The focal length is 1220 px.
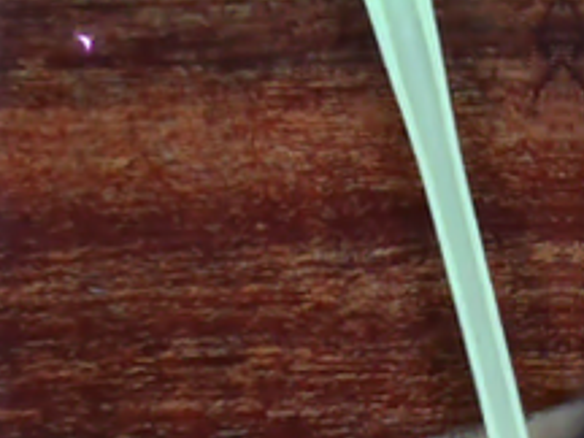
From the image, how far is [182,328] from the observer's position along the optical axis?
391mm

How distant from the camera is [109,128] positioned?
397 millimetres

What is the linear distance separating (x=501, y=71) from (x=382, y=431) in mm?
119

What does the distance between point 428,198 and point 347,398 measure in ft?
0.222

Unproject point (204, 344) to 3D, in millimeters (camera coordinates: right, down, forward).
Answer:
(-27, 40, 390)

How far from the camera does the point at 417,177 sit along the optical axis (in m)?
0.382

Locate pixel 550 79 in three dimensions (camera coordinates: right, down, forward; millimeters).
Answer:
(80, -44, 377)

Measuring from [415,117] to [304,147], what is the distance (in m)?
0.037

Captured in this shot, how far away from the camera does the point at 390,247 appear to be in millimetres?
382

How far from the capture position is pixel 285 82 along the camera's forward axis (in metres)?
0.389

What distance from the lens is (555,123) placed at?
376 millimetres

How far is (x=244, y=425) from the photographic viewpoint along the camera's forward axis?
387 millimetres

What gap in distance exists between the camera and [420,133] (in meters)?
0.375

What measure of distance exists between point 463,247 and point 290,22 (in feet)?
0.294

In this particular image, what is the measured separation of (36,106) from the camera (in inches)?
15.76

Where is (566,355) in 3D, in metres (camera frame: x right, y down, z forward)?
(0.085, 0.042, 0.371)

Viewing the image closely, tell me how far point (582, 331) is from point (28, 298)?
174 millimetres

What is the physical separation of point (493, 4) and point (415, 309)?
99 millimetres
